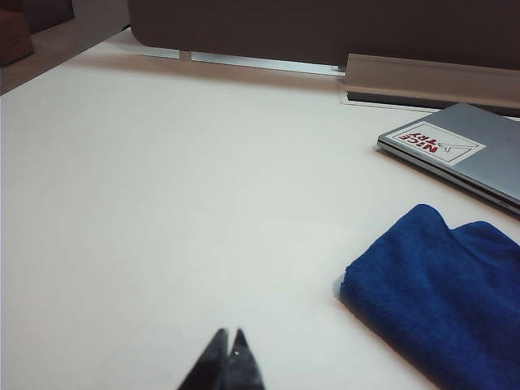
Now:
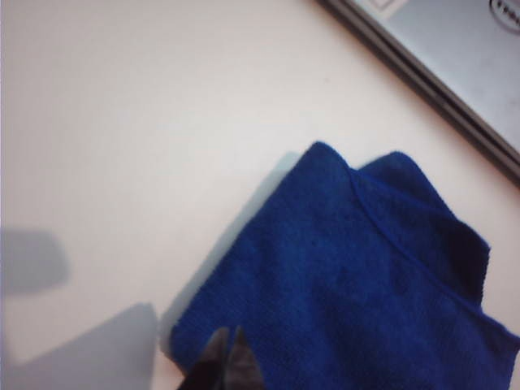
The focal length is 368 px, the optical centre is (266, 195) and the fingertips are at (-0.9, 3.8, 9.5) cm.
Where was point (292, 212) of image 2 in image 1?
[407, 226]
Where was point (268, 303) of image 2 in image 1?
[398, 265]
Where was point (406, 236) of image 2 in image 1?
[495, 263]
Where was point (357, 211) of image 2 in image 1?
[452, 241]
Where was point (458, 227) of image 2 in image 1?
out of view
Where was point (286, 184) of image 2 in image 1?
[400, 219]
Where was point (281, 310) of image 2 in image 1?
[407, 272]
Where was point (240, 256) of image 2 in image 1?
[378, 245]
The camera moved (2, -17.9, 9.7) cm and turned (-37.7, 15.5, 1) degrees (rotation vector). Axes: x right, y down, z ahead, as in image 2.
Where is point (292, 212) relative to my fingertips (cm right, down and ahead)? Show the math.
Same point in image 1: (407, 226)
Lens distortion: small
With the camera's turn undone = (407, 226) rotated by (37.7, -15.5, -1) degrees = (311, -39)
Disparity in y = -39 - 212 = -251 px
Pixels from centre = -39 - 195 = -234 px
Depth = (focal length · move down - pixels from centre · move ahead) / disparity = (368 · (-17.9) - (-234) · 9.7) / (-251) = (-6587.2 - (-2269.8)) / (-251) = -4317.4 / (-251) = 17.2 cm
Right of the camera = (x - centre x) · depth / focal length = (292 - 266) · 17.2 / 368 = 1.2 cm
Down from the camera = (y - centre y) · depth / focal length = (212 - 195) · 17.2 / 368 = 0.8 cm
From the fingertips = (right, down, depth) - fingertips = (1.2, 0.8, 17.2) - (-0.9, 3.8, 9.5) = (2.1, -3.0, 7.7) cm
Between the fingers? no
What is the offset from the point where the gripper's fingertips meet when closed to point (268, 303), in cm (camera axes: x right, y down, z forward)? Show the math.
Same point in image 1: (398, 265)
Lens distortion: small
With the camera's turn undone = (398, 265) rotated by (37.7, -15.5, -1) degrees = (296, 8)
Disparity in y = 8 - 303 = -295 px
Pixels from centre = 8 - 195 = -187 px
Depth = (focal length · move down - pixels from centre · move ahead) / disparity = (368 · (-17.9) - (-187) · 9.7) / (-295) = (-6587.2 - (-1813.9)) / (-295) = -4773.3 / (-295) = 16.2 cm
Right of the camera = (x - centre x) · depth / focal length = (268 - 266) · 16.2 / 368 = 0.1 cm
Down from the camera = (y - centre y) · depth / focal length = (303 - 195) · 16.2 / 368 = 4.8 cm
From the fingertips = (right, down, depth) - fingertips = (0.1, 4.8, 16.2) - (-0.9, 3.8, 9.5) = (1.0, 1.0, 6.7) cm
Between the fingers? no
